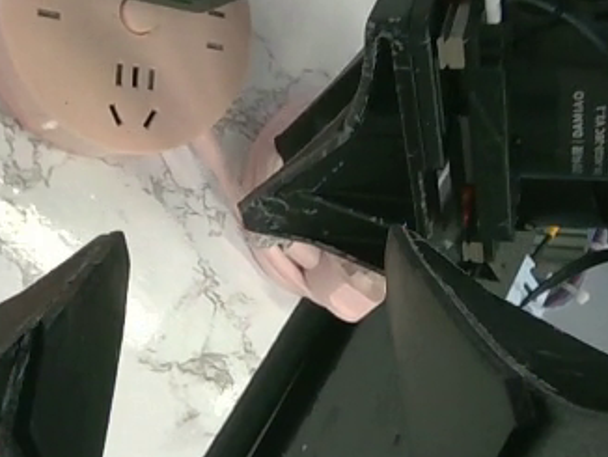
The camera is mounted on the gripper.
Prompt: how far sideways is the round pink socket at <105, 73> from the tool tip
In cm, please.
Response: left by 5 cm

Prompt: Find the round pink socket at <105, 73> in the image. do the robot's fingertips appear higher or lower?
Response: lower

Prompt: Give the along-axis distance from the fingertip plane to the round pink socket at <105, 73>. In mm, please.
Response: 103 mm

